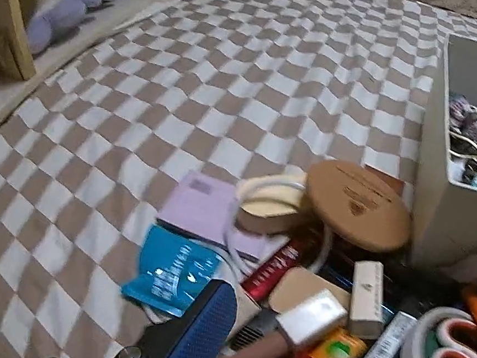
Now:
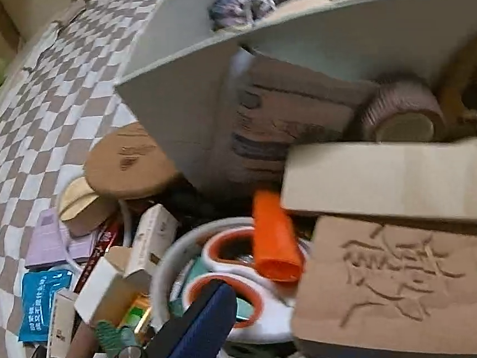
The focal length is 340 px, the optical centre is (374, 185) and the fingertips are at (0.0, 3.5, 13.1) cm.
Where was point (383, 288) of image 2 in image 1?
out of view
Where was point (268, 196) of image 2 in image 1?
out of view
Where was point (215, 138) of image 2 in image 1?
out of view
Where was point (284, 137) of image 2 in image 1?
out of view
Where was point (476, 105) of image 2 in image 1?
out of view
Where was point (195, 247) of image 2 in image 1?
[433, 322]
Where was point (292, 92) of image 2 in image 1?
out of view
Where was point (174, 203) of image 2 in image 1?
[386, 265]
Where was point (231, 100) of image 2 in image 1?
out of view
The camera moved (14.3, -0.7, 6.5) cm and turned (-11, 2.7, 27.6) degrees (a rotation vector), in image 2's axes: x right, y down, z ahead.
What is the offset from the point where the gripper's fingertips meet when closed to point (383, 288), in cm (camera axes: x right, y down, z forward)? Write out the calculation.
Same point in image 1: out of view, so can't triangulate
Depth ≈ 12.3 cm
Right of the camera ≈ 0.4 cm
Down from the camera ≈ 3.9 cm
From the fingertips = (right, down, depth) − fingertips = (0.4, 3.9, 12.3) − (0.0, 3.5, 13.1) = (0.4, 0.4, -0.8) cm
Between the fingers? yes
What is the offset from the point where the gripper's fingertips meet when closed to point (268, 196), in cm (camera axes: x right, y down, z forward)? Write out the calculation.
Same point in image 1: out of view, so can't triangulate
Depth ≈ 17.3 cm
Right of the camera ≈ -5.6 cm
Down from the camera ≈ 0.6 cm
From the fingertips = (right, down, depth) − fingertips = (-5.6, 0.6, 17.3) − (0.0, 3.5, 13.1) = (-5.6, -2.9, 4.2) cm
Between the fingers? no
